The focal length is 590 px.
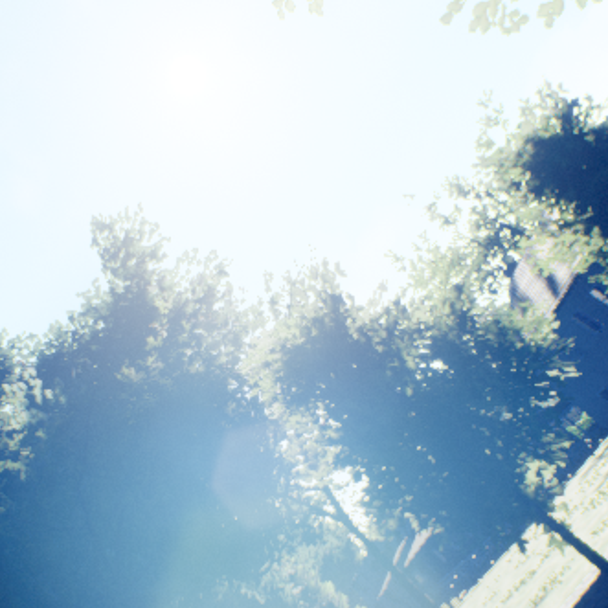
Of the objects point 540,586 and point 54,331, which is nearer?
point 540,586

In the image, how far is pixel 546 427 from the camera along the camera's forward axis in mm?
8532

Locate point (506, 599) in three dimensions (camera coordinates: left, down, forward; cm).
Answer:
(-763, 1138, 2176)

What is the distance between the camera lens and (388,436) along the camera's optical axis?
9.36 m

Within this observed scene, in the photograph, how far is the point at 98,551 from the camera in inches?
857

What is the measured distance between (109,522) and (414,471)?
17.6 metres

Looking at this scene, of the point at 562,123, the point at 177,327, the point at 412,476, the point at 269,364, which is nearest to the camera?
the point at 412,476

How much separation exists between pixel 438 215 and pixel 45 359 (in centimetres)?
3246

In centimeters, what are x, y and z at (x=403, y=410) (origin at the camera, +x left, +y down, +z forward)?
(-154, 177, 942)

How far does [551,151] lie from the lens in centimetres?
1312

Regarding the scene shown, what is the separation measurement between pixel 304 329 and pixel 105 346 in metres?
30.6

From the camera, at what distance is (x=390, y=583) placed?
63.4 m

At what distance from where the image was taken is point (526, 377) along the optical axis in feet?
29.7

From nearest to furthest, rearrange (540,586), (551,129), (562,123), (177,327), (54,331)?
(551,129)
(562,123)
(540,586)
(177,327)
(54,331)

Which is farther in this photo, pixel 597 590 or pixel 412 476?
pixel 597 590

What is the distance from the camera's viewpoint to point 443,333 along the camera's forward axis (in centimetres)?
890

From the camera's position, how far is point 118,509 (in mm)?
22836

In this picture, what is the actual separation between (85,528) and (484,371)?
18222mm

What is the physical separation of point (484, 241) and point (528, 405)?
1715 inches

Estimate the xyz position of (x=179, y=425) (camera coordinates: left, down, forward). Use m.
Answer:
(6.72, 6.60, 30.13)

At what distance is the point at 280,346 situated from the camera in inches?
409

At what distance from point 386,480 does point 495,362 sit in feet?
8.47
